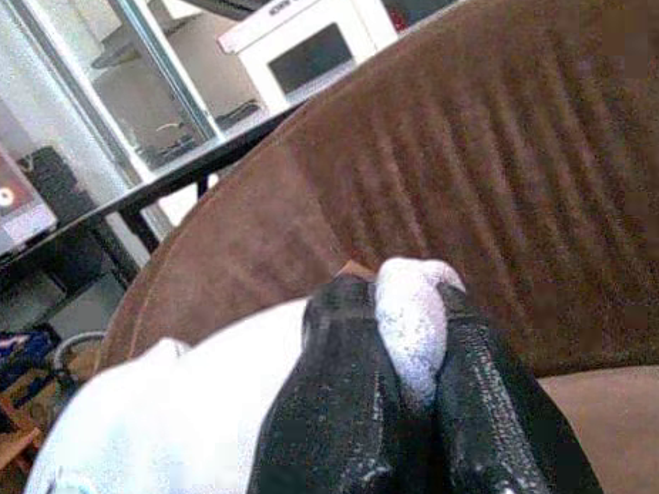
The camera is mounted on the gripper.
Kindly provide the distance between the point at (182, 469) and the point at (638, 111). I need it in inches. Leave out the unit.
Answer: 18.8
Distance of the point at (182, 469) from the lens in inches? Leave out the unit.
Answer: 4.4
The point at (366, 194): how much farther than the point at (433, 403) in inches? Leave out the unit.
Answer: 21.4
Which is the more faraway one, the point at (313, 4) or the point at (612, 209)?
Answer: point at (313, 4)
Can you tell how far the point at (231, 238) is from the camera in inches? Leave out the unit.
Answer: 24.9
how far between the point at (433, 403) and the point at (231, 238)
I need it in inches. Leave out the unit.
Answer: 22.7
For the log: distance between the point at (612, 209) and the point at (366, 194) in inches? Leave out the unit.
Answer: 9.5
Can you tell how far the point at (638, 111) is from the camera in inches? Leave out the unit.
Answer: 18.3
